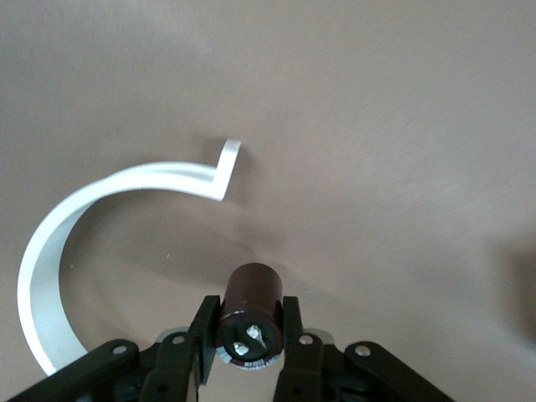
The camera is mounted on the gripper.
Would moving the white curved clip left or right bring it to the horizontal centre of the image?
right
Moving the capacitor horizontally to reach the white curved clip: right or left?
left
Is the capacitor skinnier than 60 mm?
Yes.
